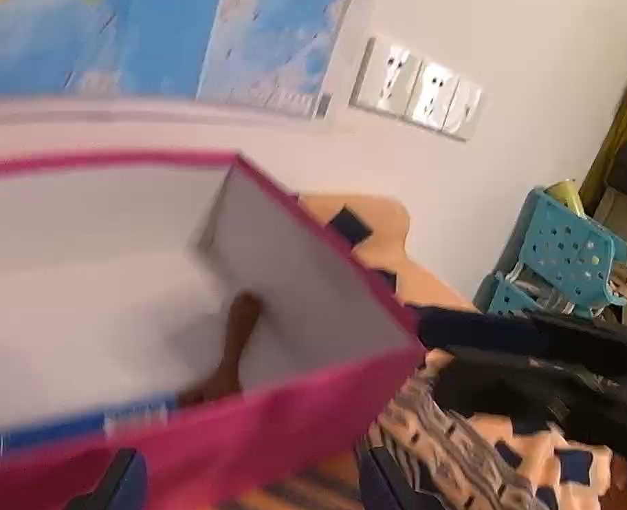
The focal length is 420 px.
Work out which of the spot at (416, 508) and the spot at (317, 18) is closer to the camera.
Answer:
spot at (416, 508)
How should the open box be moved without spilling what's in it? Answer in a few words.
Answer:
Keep it level and upright.
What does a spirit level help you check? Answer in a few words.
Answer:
Whether a surface is level or plumb.
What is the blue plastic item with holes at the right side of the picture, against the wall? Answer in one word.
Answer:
Basket
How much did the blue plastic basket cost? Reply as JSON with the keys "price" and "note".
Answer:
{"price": null, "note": "The photo doesn't show what the basket cost."}
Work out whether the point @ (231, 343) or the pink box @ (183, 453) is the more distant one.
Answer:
point @ (231, 343)
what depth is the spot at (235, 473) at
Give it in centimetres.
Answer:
18.3
